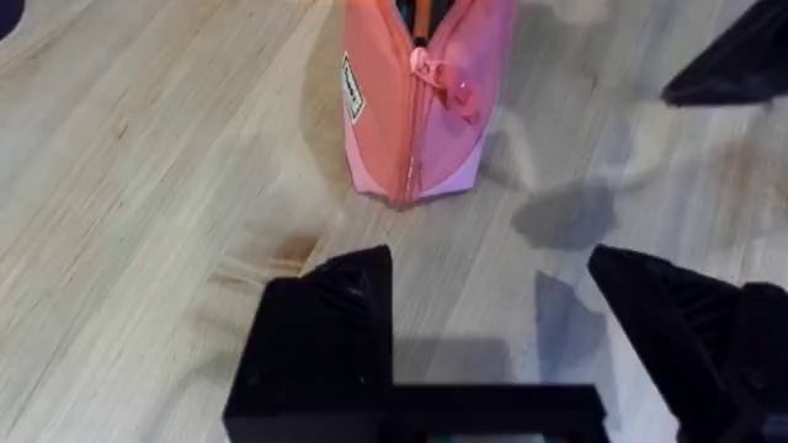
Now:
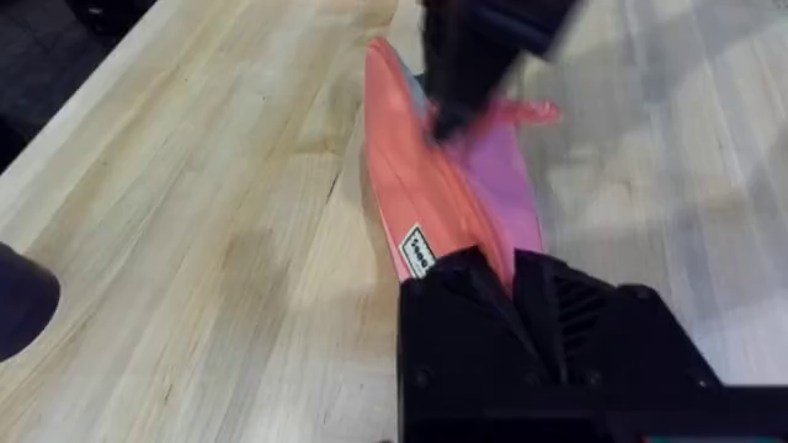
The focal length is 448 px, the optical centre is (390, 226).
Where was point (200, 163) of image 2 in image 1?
out of view
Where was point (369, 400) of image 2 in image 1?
[304, 187]
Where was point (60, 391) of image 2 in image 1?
[21, 99]
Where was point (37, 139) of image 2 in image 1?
out of view
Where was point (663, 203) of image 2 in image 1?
[616, 105]
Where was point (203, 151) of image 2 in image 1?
out of view
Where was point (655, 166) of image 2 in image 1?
[626, 71]
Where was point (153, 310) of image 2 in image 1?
[121, 53]
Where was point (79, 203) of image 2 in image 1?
out of view
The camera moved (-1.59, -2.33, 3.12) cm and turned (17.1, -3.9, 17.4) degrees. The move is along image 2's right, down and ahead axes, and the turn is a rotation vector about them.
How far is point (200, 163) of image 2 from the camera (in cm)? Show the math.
Match in image 1: out of view, so can't triangulate
Depth ≈ 38.0 cm
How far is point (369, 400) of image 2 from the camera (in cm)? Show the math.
Match in image 1: (304, 187)
Lens distortion: small
Without the rotation = (304, 187) rotated by (-17.1, 3.9, -17.4) degrees = (346, 344)
Disparity in y = 344 − 400 = -56 px
Pixels from centre = 344 − 226 = 118 px
Depth = (focal length × move down − pixels from centre × move ahead) / disparity = (448 × (-2.33) − 118 × 3.12) / (-56) = (-1043.84 − 368.16) / (-56) = -1412 / (-56) = 25.2 cm
